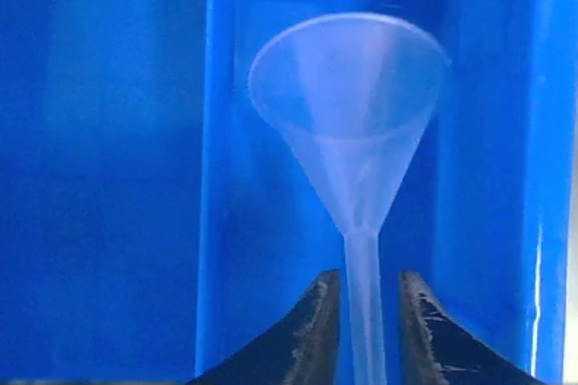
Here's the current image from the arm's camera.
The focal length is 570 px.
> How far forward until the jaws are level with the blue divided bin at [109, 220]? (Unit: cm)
Around 4.1 cm forward.
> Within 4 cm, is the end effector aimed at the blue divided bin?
nope
